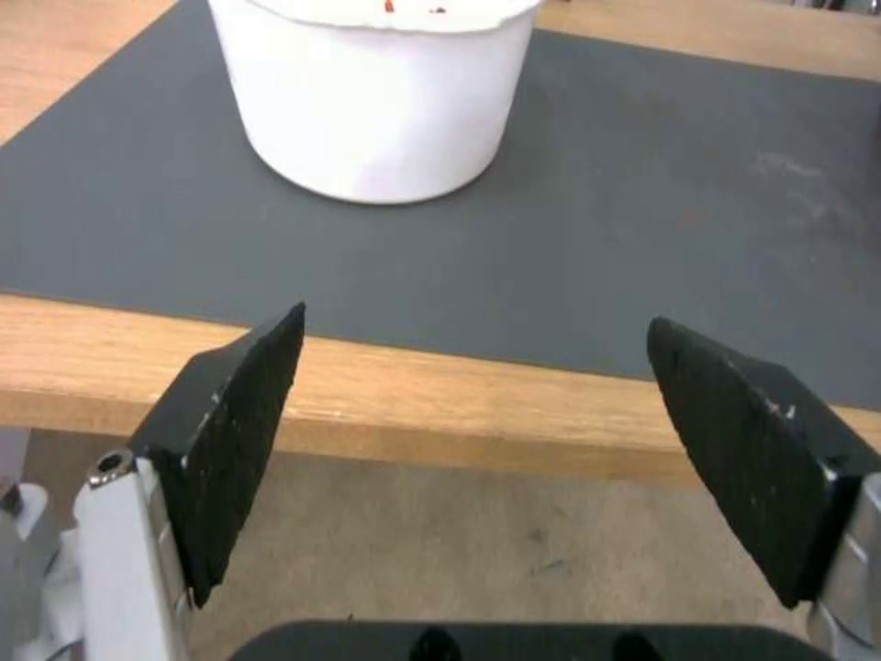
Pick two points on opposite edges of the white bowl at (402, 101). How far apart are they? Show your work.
Real size ~ 17.4 cm
Edge pixels: (237, 101), (511, 101)
Size in the image = 511 - 237 = 274 px
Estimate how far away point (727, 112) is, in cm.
42.3
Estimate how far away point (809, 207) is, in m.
0.341
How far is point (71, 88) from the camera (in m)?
0.321
